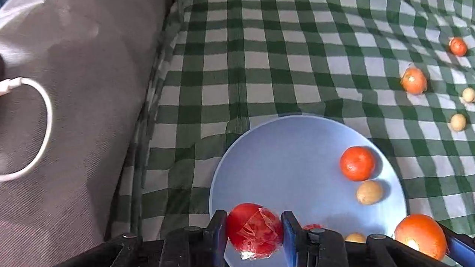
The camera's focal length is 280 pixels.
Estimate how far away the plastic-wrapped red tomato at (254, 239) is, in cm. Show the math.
Physical size ≈ 2.8 cm
Endpoints: (254, 203), (254, 259)
Apparent size = 259 - 203 = 56 px
Distance from the camera = focal length · physical size / apparent size = 280 · 2.8 / 56 = 14.0 cm
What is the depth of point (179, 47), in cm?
37.2
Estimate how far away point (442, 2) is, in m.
0.470
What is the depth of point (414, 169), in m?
0.306
